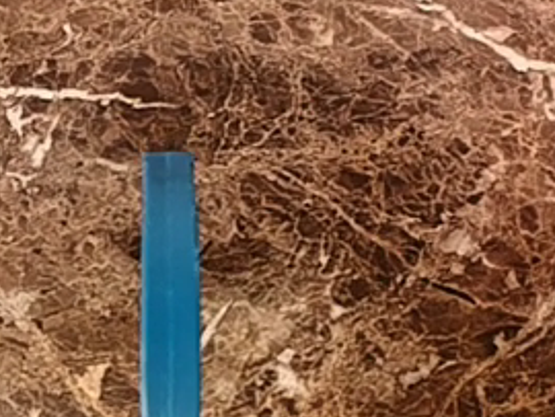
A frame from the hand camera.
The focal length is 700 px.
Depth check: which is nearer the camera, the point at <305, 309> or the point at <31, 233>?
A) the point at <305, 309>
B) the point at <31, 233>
A) the point at <305, 309>

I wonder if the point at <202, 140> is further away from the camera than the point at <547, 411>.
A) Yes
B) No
A) Yes

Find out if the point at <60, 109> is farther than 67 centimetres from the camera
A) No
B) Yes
A) No

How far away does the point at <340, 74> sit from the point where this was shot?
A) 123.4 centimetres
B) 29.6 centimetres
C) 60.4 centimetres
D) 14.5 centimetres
B) 29.6 centimetres

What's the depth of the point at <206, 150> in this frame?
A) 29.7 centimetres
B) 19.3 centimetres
A) 29.7 centimetres

